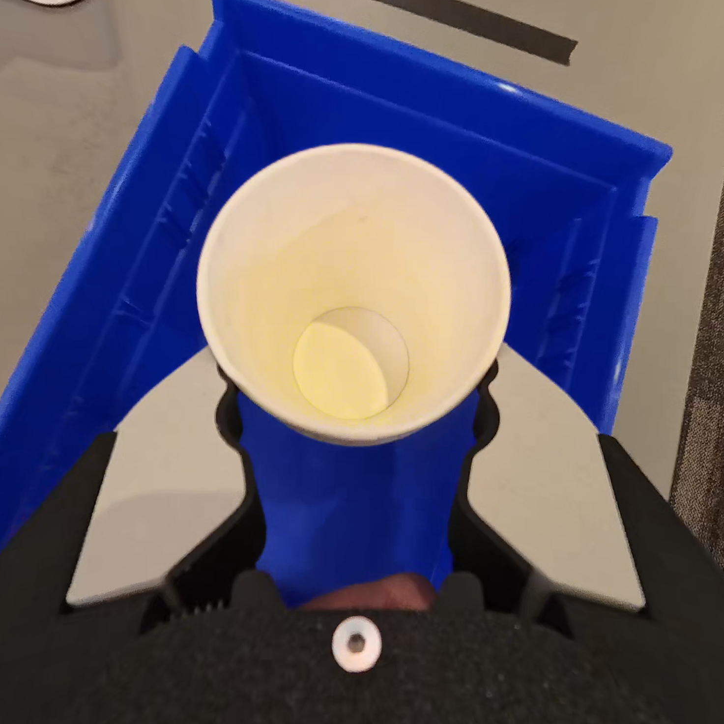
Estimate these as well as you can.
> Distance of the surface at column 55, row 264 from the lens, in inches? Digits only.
9.8
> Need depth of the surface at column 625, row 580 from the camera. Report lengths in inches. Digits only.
2.3
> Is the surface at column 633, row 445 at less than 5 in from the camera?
No
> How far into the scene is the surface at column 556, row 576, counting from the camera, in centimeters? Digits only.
6.0
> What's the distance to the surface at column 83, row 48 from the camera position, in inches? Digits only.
10.8
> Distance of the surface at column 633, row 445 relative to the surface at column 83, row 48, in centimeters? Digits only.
45.6
